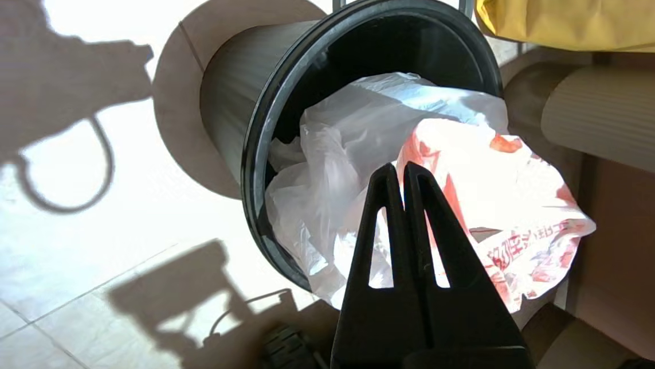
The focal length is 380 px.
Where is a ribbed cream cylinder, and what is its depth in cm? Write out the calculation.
Position in the image: (635, 117)
Edge pixels: (636, 167), (647, 72)
Size in pixels = sqrt((647 - 636)**2 + (167 - 72)**2) = 96 px
True size ~ 13.8 cm
Depth = focal length * true size / size in pixels = 380 * 13.8 / 96 = 54.6 cm
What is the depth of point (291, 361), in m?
0.560
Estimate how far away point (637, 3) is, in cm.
41.7
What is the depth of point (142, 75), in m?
0.440
